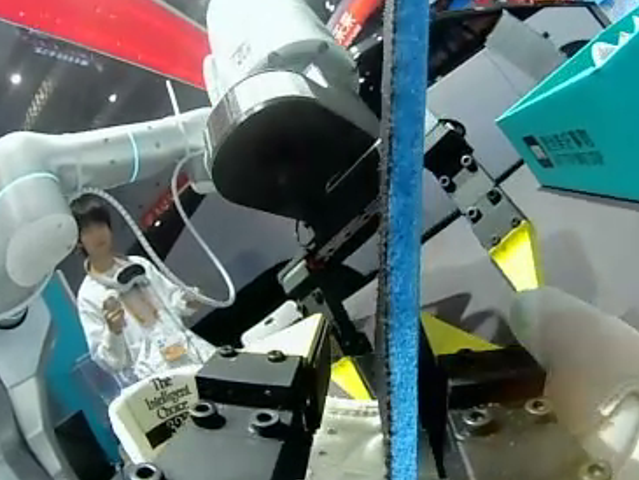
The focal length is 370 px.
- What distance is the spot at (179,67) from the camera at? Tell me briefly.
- About 5.56 m from the camera.
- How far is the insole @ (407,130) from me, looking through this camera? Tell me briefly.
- The insole @ (407,130) sits about 0.06 m away.
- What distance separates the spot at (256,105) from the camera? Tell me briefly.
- It's roughly 0.15 m from the lens.
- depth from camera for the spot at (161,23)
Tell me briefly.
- Maybe 4.70 m.
